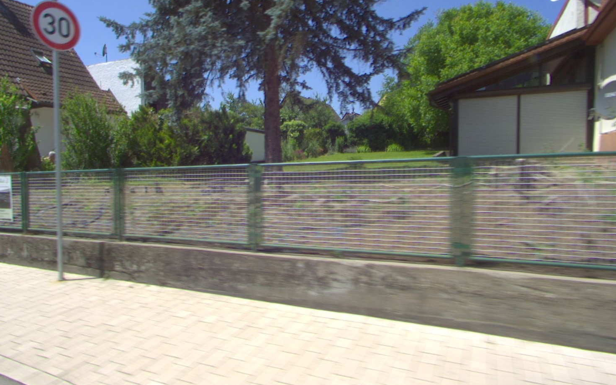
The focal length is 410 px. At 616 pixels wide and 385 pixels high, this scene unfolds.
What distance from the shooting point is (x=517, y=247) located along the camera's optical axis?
384 centimetres

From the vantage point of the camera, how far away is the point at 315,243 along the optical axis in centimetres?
432

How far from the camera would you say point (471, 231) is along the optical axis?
14.2 feet

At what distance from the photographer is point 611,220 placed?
400cm

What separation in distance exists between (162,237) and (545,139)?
13.6m

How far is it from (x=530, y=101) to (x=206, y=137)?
36.7ft

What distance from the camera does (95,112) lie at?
12389 millimetres

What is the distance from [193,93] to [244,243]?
36.2 feet

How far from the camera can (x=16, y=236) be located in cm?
592

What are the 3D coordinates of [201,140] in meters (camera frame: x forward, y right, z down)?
(14.81, -3.95, -1.84)

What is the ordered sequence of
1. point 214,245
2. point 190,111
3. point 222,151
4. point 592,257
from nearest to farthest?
point 592,257 → point 214,245 → point 190,111 → point 222,151

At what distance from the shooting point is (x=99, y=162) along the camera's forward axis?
12926 millimetres

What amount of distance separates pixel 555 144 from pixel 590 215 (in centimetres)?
1181

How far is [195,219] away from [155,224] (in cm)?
57

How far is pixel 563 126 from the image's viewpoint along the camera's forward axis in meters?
14.1

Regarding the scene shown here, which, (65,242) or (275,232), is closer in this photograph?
(275,232)

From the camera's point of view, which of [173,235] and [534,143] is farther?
[534,143]

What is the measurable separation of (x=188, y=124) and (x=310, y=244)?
11497 millimetres

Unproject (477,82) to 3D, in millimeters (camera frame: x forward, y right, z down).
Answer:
(14409, 5688, -3607)

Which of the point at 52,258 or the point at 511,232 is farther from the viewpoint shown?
the point at 52,258

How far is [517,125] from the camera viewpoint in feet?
47.9

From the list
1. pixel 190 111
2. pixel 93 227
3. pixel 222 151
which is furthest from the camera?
pixel 222 151

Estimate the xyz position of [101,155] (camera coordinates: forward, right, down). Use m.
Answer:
(12.83, -6.73, -1.14)
